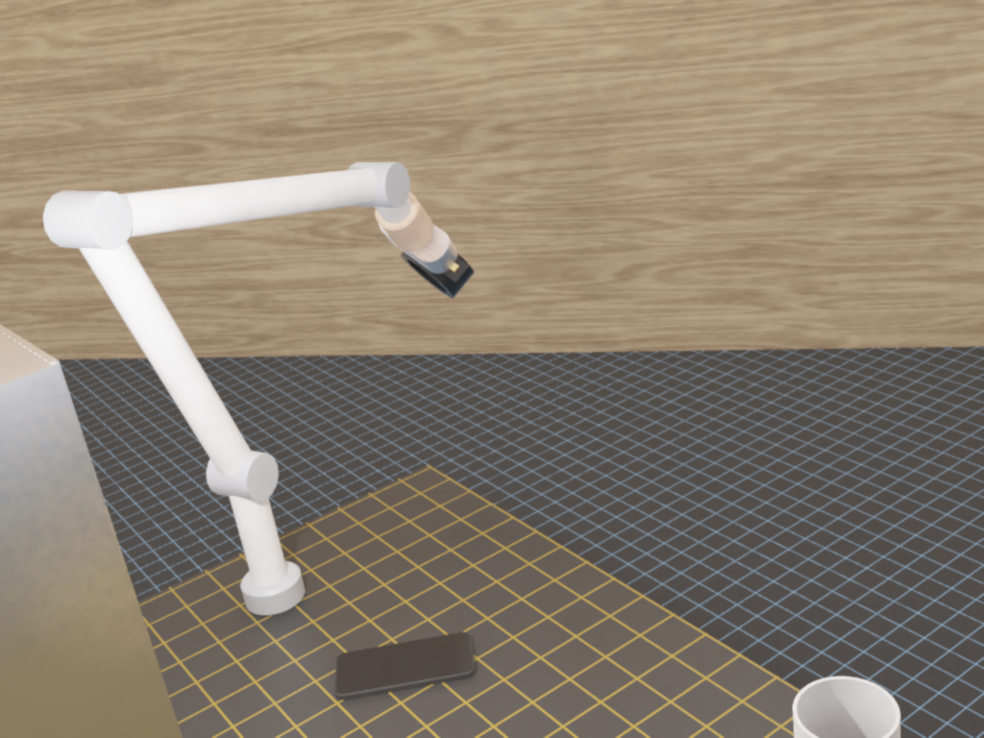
Measured from the camera, the farther of the point at (177, 706) and the point at (86, 726) is the point at (177, 706).
The distance of the phone at (404, 666) from the point at (177, 706) is about 0.25m.
Of the pair the point at (392, 380) and the point at (169, 737), the one farther out is the point at (392, 380).
The depth of the point at (205, 530) is 2.97m.
From the camera, the phone at (404, 666) is more distant than the point at (137, 704) by 0.18m.
The distance from the camera to the point at (385, 675) is 1.28m.
